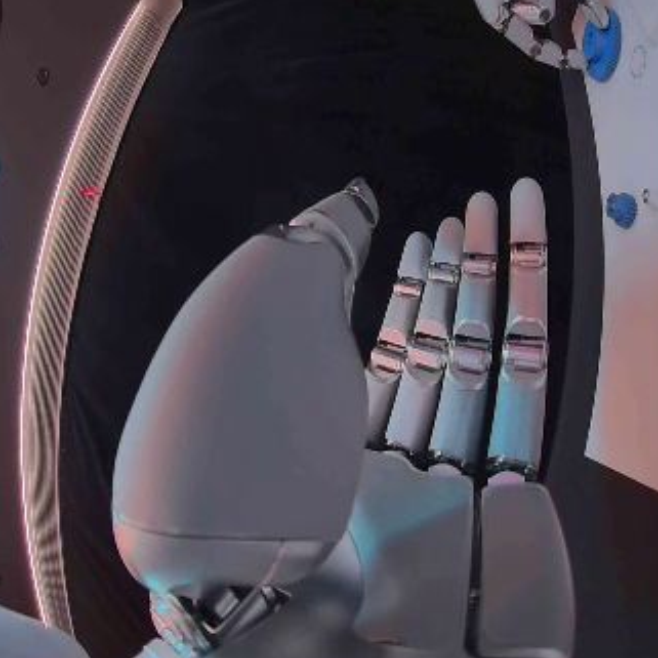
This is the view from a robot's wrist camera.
Question: What margin of depth does point x=150, y=156 have over point x=273, y=154? Reply in plain English.
Answer: Around 16.9cm, I think.

Question: Looking at this photo, what's the depth of point x=445, y=58? Reply in plain English.
Answer: Somewhere near 57.1cm.

Question: checking depth order, point x=185, y=103 or point x=480, y=54 nearer the camera? Reply in plain English.
Answer: Point x=480, y=54 is nearer.

Question: Give me the range from the camera to point x=179, y=228. Reply in plain English.
Answer: Estimated at 78.0cm.

Question: What's the depth to point x=124, y=119? Reply in plain English.
Answer: Approximately 98.0cm.

